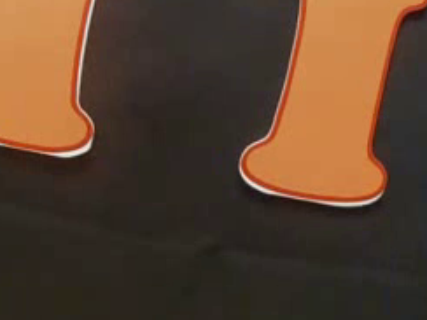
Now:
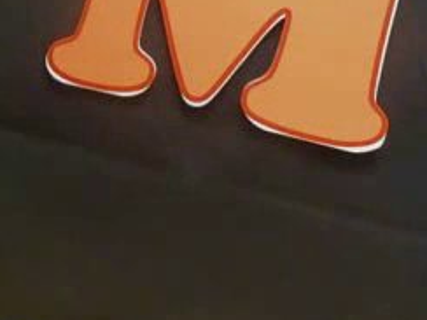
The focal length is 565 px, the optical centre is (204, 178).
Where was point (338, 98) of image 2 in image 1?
[44, 107]
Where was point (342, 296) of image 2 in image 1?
[80, 301]
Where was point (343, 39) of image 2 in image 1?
[43, 49]
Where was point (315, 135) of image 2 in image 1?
[27, 143]
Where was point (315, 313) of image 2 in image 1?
[59, 319]
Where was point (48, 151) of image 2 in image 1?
out of view
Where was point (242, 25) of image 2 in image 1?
out of view
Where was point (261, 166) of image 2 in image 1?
out of view
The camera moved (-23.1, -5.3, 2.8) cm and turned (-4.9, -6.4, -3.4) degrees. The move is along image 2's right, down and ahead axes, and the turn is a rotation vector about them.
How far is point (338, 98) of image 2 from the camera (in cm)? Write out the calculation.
Same point in image 1: (44, 107)
Lens distortion: too large to triangulate
Depth by eye ≈ 55.2 cm
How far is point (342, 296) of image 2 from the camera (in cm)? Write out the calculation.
Same point in image 1: (80, 301)
Lens distortion: too large to triangulate
Depth by eye ≈ 60.6 cm
